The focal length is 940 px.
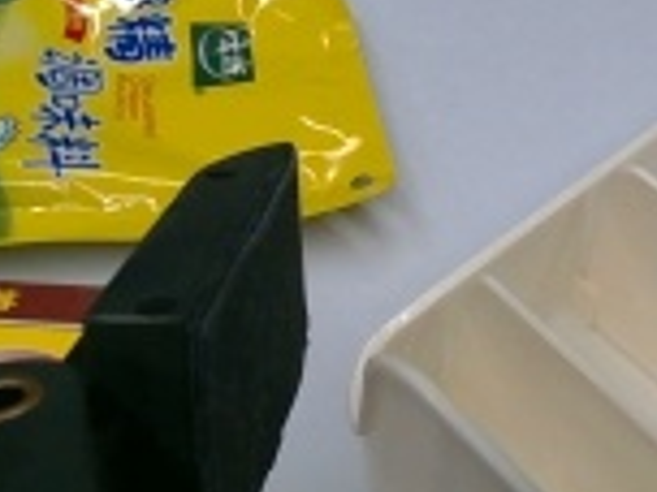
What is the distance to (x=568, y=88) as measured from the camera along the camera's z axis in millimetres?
316

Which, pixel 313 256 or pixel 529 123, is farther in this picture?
pixel 529 123

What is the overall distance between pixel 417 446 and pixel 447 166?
5.97 inches

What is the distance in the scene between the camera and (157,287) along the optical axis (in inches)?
2.96

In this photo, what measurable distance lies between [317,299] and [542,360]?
0.302ft

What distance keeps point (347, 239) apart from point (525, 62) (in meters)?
0.103

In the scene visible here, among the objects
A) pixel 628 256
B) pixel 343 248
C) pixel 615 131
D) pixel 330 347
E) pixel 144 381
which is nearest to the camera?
pixel 144 381

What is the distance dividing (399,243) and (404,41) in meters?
0.092

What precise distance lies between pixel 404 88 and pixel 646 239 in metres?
0.125

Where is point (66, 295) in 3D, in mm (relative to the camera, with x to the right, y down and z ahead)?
(-60, 11, 233)

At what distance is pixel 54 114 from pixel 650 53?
0.203 meters

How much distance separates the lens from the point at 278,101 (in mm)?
293

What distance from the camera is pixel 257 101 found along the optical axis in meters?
0.293

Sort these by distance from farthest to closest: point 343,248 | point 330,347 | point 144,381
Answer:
point 343,248, point 330,347, point 144,381

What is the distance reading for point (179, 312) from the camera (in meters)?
0.072

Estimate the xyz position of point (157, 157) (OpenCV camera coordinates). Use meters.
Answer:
(-0.048, -0.026, 0.279)

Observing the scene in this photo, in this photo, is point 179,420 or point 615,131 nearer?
point 179,420

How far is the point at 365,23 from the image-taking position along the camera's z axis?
0.335 metres

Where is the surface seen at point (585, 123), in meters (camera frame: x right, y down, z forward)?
(0.086, -0.041, 0.305)

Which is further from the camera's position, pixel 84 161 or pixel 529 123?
pixel 529 123

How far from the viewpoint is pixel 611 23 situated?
1.114ft

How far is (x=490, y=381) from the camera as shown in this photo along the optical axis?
196 mm

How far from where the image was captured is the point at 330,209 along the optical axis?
0.264 m
